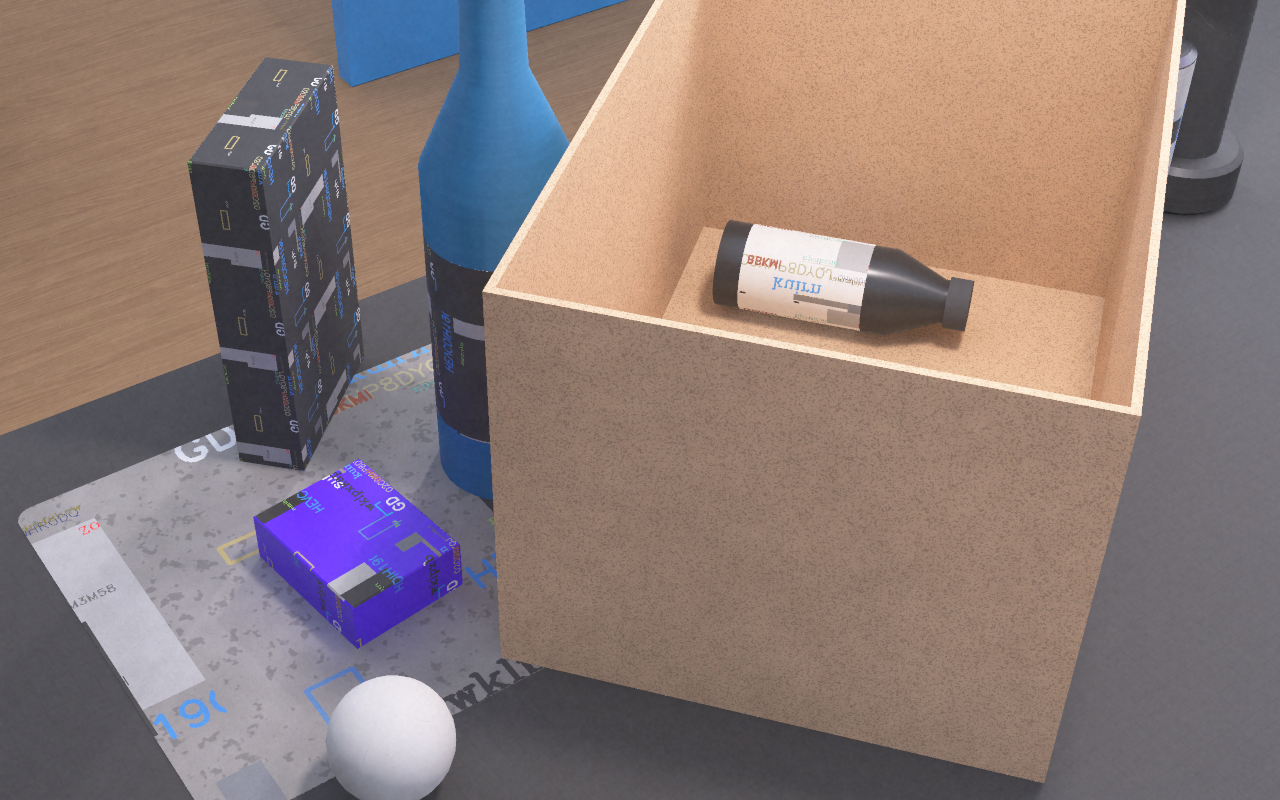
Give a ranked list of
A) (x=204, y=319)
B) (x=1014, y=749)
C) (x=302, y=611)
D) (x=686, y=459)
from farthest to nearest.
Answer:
(x=204, y=319), (x=302, y=611), (x=1014, y=749), (x=686, y=459)

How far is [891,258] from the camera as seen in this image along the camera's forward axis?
101.7 centimetres

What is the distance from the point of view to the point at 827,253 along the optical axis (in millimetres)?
1021

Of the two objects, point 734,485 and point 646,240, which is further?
point 646,240

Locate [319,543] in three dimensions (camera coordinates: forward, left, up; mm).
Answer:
(869, 157, -70)

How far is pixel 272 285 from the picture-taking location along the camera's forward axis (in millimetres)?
871

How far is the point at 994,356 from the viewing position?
1.032m

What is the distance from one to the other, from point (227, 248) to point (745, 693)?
328mm

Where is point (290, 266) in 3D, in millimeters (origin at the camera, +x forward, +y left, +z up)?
(884, 174, 67)

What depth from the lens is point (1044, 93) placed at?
100.3 cm

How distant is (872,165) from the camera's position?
3.492ft

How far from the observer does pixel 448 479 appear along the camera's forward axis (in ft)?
3.112

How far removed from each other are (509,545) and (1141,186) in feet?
1.231

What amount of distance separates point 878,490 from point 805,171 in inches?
15.83

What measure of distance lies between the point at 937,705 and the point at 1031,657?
0.183 ft

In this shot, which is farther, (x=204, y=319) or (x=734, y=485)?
(x=204, y=319)

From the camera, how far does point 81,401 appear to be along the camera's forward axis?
196.4 centimetres

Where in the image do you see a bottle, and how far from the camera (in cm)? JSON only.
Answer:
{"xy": [834, 281], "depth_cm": 101.6}
